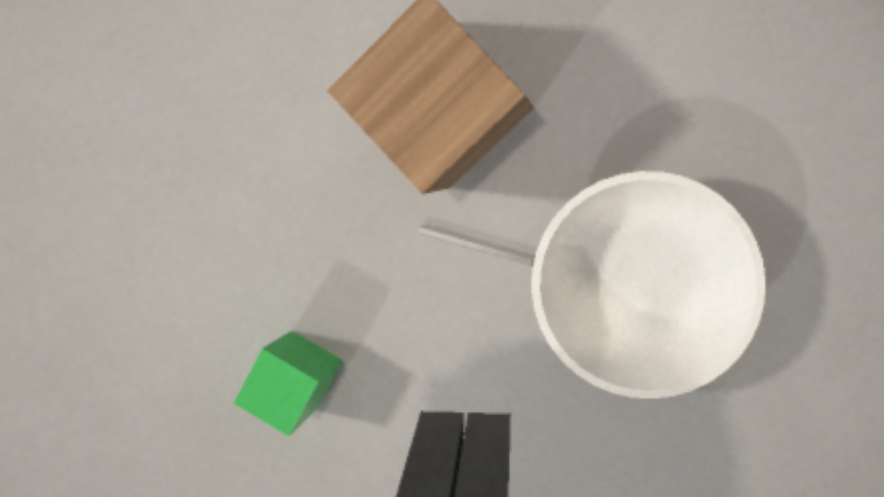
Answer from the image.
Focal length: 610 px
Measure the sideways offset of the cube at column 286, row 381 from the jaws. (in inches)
Relative to the jaws, the side-to-side position of the cube at column 286, row 381 is 3.0 inches to the left.
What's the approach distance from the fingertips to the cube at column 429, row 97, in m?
For the fingertips to be even with the cube at column 429, row 97, the arm must advance 0.084 metres.
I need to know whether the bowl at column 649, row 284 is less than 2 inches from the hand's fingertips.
no
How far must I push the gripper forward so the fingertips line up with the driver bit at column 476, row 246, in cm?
The forward distance from the fingertips along the gripper's axis to the driver bit at column 476, row 246 is 11.6 centimetres.
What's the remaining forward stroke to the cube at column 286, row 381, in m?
To be level with the cube at column 286, row 381, the gripper must still advance 0.092 metres.
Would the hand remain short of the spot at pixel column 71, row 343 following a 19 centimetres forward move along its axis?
no
